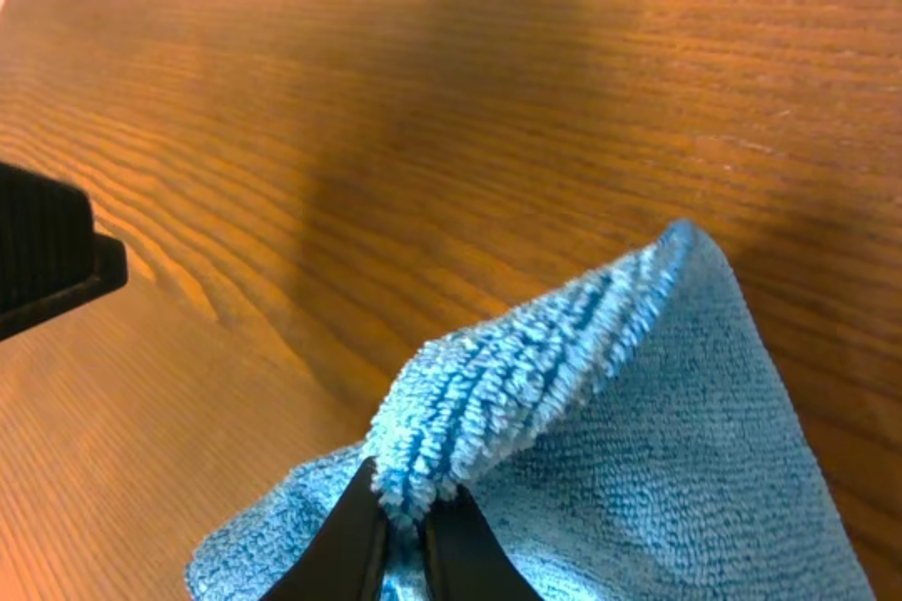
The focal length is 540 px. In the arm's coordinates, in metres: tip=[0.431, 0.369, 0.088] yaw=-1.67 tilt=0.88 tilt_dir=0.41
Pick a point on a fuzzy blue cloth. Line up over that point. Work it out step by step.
Fuzzy blue cloth: at (597, 406)
Going straight down, the gripper lands at: (479, 492)
Gap right in the picture ≈ 0.026 m
Gap up in the picture ≈ 0.019 m
Picture right, in the arm's axes = (cos(yaw), sin(yaw)) = (cos(-1.67), sin(-1.67)) = (-0.099, -0.995)
Picture up, in the arm's axes = (-sin(yaw), cos(yaw)) = (0.995, -0.099)
Move = gap right × picture right + gap up × picture up = 0.026 × (-0.099, -0.995) + 0.019 × (0.995, -0.099) = (0.016, -0.028) m
Goal = tip + move = (0.431, 0.369) + (0.016, -0.028) = (0.447, 0.341) m
Distance to move = √(0.016² + (-0.028)²) = 0.032 m
Lined up to begin with (within 0.02 m)? 0.032 ≥ 0.02, so no
